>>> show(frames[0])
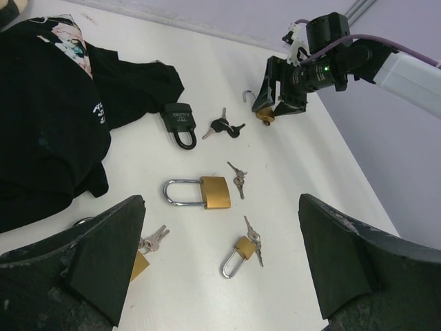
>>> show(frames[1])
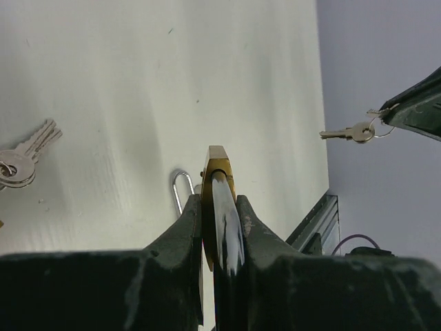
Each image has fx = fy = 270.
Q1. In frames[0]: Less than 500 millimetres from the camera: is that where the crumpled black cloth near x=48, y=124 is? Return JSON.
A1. {"estimate": true}

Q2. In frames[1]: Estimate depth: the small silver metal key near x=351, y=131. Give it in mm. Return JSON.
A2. {"estimate_mm": 232}

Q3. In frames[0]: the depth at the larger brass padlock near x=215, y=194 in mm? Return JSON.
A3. {"estimate_mm": 447}

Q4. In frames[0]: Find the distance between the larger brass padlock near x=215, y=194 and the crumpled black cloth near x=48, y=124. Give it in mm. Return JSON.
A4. {"estimate_mm": 256}

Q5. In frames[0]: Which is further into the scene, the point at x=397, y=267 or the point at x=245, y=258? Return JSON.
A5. {"estimate": "point at x=245, y=258"}

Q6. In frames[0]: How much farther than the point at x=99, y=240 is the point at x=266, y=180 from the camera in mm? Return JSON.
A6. {"estimate_mm": 453}

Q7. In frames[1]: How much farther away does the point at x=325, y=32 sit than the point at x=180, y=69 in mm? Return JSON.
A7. {"estimate_mm": 433}

